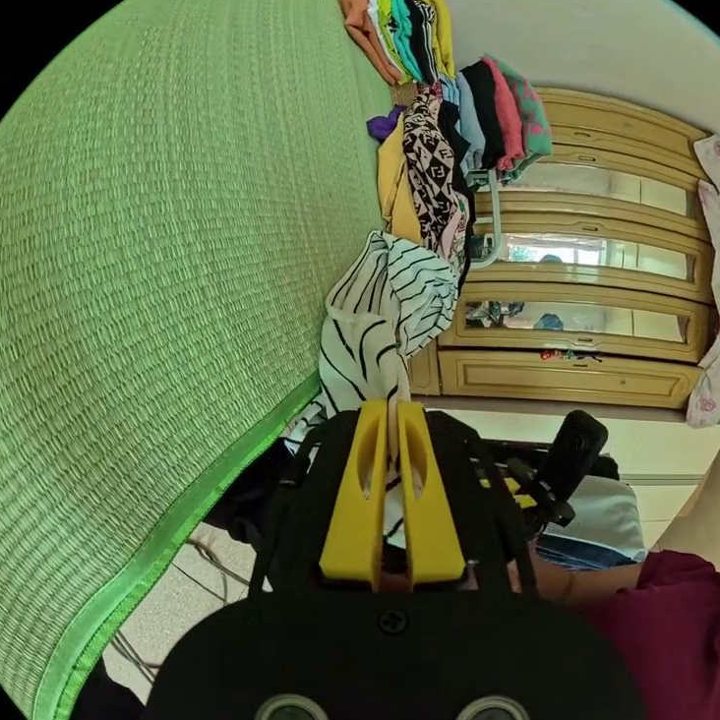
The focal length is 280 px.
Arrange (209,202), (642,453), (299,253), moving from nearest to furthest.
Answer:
(209,202) < (299,253) < (642,453)

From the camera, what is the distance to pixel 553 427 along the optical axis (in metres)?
1.271

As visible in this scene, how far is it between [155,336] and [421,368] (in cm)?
167.8

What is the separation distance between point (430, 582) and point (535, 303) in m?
1.509

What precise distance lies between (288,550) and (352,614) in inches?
1.02

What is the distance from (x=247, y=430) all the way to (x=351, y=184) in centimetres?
31.5

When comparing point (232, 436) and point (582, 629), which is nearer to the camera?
point (582, 629)

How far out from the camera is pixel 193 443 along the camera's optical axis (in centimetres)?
13.6

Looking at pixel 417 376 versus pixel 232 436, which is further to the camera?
pixel 417 376

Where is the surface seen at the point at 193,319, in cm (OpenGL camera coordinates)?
(-9.5, 2.6, -14.5)

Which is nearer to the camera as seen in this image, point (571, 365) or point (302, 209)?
point (302, 209)

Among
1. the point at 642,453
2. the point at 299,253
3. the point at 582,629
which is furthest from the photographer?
the point at 642,453

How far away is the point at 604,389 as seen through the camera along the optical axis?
1176 millimetres

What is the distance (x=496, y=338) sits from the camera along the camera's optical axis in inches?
54.32

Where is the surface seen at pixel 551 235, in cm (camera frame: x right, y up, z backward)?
(87.0, 63.8, -106.4)

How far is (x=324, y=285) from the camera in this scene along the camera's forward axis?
0.267 meters

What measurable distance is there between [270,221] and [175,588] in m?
0.783

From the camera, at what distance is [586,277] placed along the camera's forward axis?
1.054m

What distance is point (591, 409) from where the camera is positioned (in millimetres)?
1272

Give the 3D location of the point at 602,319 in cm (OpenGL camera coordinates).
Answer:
(122.9, 27.6, -108.7)

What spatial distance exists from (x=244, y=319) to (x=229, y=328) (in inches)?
0.56

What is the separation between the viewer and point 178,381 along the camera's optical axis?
13.4 cm

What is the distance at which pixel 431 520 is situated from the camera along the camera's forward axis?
0.064 m
